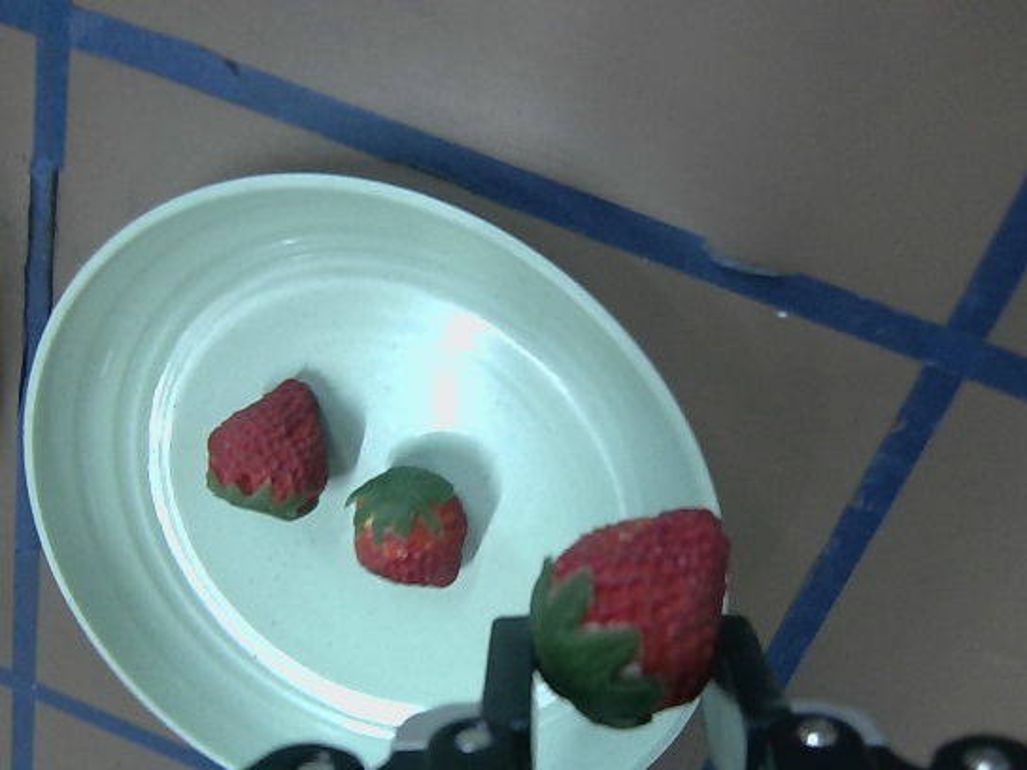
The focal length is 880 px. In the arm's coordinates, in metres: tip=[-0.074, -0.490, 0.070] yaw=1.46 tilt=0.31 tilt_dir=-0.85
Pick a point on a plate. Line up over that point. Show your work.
Plate: pixel (454, 357)
Where the gripper would land: (622, 664)
Error right in the image ≈ -0.058 m
Error up in the image ≈ 0.029 m
Image right, in the arm's axes = (cos(yaw), sin(yaw)) = (cos(1.46), sin(1.46)) = (0.111, 0.994)
Image up, in the arm's axes = (-sin(yaw), cos(yaw)) = (-0.994, 0.111)
Move = error right × image right + error up × image up = -0.058 × (0.111, 0.994) + 0.029 × (-0.994, 0.111) = (-0.035, -0.054) m
Target = tip + move = (-0.074, -0.490) + (-0.035, -0.054) = (-0.109, -0.544) m
Length of the move = √((-0.035)² + (-0.054)²) = 0.064 m
Already lined up (within 0.02 m)? 0.064 ≥ 0.02, so no
